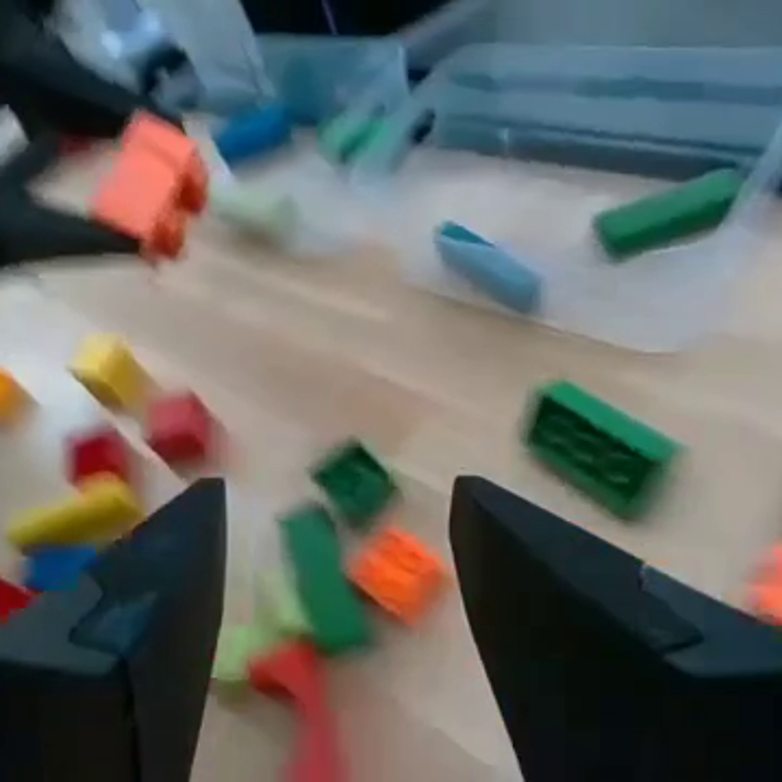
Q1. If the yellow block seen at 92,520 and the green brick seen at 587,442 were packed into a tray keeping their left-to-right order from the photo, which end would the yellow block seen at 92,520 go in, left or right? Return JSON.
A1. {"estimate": "left"}

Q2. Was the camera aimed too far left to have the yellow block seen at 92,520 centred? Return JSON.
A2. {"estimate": "no"}

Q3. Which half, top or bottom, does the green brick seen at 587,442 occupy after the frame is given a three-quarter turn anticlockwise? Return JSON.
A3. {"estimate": "bottom"}

